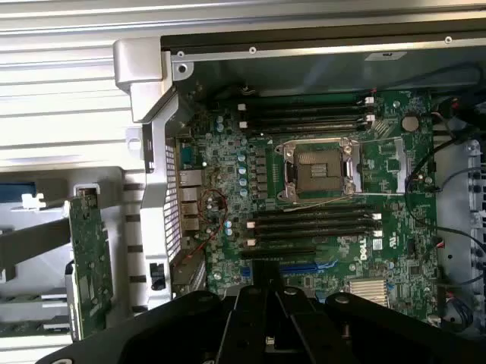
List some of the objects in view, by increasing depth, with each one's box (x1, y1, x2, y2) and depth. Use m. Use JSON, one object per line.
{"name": "green expansion card", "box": [66, 195, 113, 340], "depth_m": 0.318}
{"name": "black cable", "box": [404, 133, 486, 253], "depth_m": 0.355}
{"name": "black memory slot", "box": [249, 115, 364, 127], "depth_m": 0.355}
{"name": "black memory slot", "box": [250, 104, 370, 116], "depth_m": 0.357}
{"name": "black memory slot", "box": [249, 119, 364, 130], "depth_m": 0.358}
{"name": "black memory slot", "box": [251, 124, 365, 135], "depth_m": 0.359}
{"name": "black cable", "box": [450, 297, 474, 328], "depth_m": 0.360}
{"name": "green expansion card", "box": [177, 91, 437, 321], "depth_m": 0.361}
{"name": "black memory slot", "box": [240, 246, 316, 259], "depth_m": 0.361}
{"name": "black memory slot", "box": [252, 210, 374, 226], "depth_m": 0.362}
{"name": "black memory slot", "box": [253, 204, 376, 218], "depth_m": 0.362}
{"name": "black memory slot", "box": [254, 218, 377, 237], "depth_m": 0.362}
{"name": "black memory slot", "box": [256, 226, 374, 243], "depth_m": 0.363}

